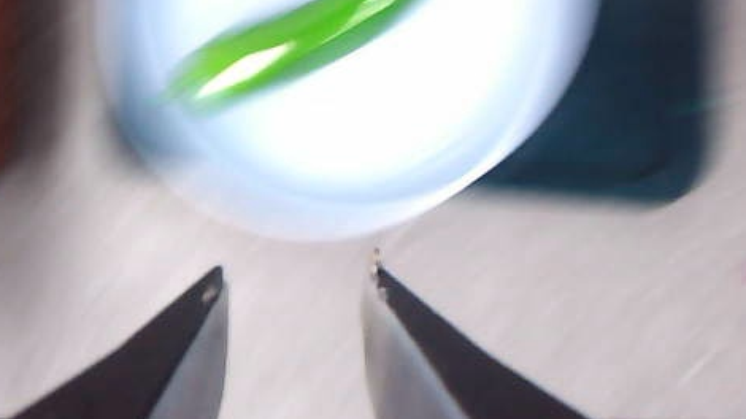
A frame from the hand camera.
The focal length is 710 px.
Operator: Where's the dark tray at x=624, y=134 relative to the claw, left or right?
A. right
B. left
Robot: A. right
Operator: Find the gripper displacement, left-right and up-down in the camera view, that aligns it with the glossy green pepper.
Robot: Left: 2 mm and up: 5 mm.
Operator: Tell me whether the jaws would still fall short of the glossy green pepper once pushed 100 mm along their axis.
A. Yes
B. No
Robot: A. Yes
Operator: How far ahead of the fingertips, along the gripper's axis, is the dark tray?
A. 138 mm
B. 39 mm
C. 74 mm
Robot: A. 138 mm
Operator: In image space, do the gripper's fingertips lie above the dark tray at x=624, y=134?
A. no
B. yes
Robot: A. no
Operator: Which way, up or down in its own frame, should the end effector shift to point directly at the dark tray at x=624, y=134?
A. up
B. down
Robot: B. down
